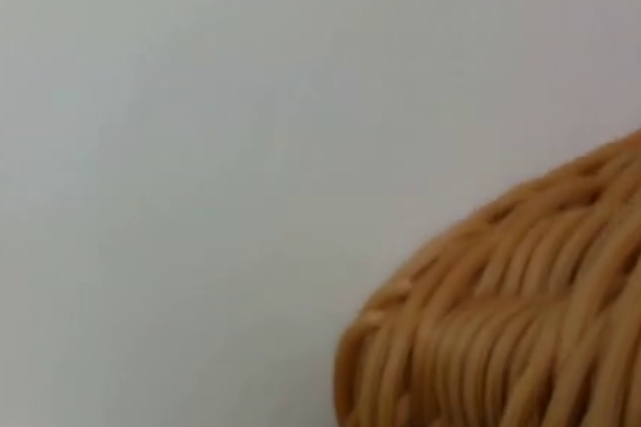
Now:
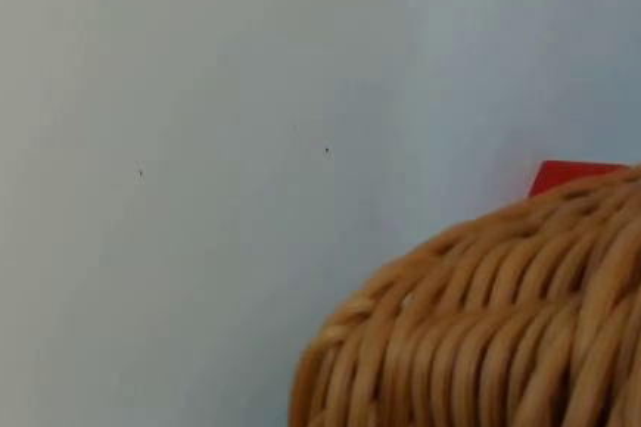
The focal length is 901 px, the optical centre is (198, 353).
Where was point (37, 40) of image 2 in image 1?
out of view
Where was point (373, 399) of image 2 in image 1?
moved
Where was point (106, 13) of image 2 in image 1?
out of view
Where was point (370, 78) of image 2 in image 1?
out of view
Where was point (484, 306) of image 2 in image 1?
moved
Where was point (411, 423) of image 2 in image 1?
moved
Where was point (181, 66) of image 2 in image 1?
out of view
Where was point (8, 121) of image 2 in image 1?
out of view
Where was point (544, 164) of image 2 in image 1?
out of view
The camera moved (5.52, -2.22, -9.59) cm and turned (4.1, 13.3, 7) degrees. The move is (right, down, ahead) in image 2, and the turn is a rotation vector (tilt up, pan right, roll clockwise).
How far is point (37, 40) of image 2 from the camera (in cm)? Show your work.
Same point in image 1: out of view, so can't triangulate
Depth by eye ≈ 25.0 cm
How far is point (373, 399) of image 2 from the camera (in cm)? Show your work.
Same point in image 1: it moved, so can't triangulate
Depth by eye ≈ 12.9 cm
